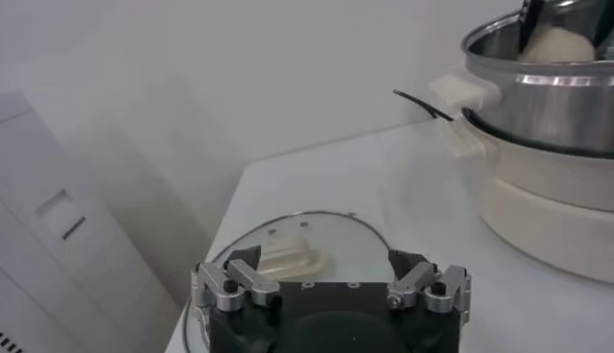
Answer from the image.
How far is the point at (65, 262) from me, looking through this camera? 62.2 cm
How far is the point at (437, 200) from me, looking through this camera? 48.4 cm
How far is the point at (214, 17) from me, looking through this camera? 62.6 cm
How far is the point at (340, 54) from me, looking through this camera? 64.8 cm
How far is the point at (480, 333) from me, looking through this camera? 30.5 cm
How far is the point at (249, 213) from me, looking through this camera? 60.0 cm
